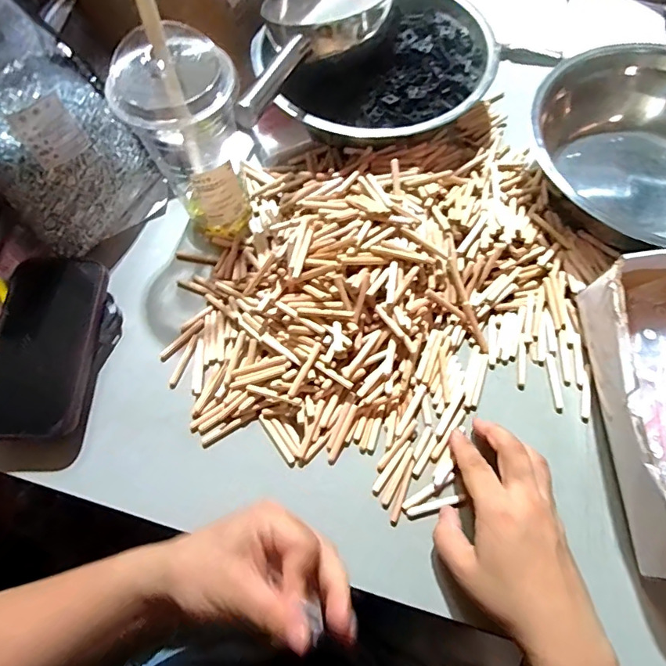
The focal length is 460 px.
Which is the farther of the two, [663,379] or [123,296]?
[123,296]

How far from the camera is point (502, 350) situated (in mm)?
410

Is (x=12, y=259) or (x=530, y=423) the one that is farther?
(x=12, y=259)

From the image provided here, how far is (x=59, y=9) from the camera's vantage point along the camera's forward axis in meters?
0.41

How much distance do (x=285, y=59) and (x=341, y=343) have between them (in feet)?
0.83

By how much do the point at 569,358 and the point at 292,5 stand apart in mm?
458

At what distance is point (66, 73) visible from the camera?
1.266 feet

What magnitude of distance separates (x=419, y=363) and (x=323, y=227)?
0.487 feet

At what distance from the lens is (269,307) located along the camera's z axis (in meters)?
0.40

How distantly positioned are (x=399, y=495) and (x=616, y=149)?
1.457 ft

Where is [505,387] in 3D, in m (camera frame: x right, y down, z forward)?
(0.152, 0.048, 0.399)

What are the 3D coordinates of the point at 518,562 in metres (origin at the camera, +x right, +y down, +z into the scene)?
(0.119, 0.148, 0.291)

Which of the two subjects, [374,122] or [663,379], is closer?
[663,379]

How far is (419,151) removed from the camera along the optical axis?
18.47 inches

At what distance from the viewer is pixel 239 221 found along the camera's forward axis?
18.49 inches

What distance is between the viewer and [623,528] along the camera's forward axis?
1.140 feet

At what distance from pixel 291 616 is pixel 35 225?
386mm

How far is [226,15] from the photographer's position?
1.491 ft

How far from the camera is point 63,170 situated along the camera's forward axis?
39.0 cm

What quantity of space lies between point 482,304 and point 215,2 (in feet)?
1.25

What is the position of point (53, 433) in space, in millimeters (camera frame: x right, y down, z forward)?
(-224, 81, 372)
